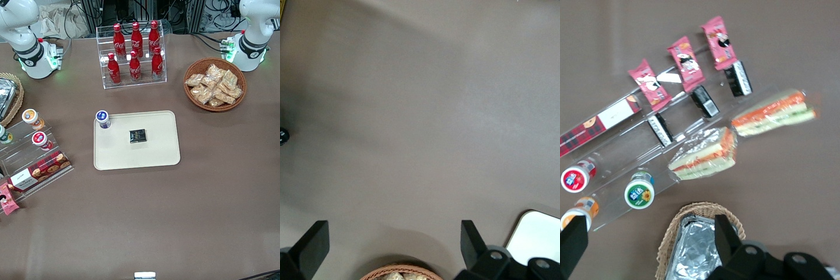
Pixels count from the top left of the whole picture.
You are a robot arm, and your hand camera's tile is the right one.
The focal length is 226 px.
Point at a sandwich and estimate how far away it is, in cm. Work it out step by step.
Pixel: (775, 111)
Edge pixels: (731, 124), (806, 103)
Span in pixels = sqrt((806 - 731)**2 + (124 - 103)**2) = 78 px
True span ~ 14.3 cm
Distance = focal length * true span / span in pixels = 226 * 14.3 / 78 = 41.4 cm
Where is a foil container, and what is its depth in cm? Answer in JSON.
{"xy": [696, 251], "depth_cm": 62.1}
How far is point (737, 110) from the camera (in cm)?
63.7
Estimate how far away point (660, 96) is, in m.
0.56
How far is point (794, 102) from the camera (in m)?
0.40
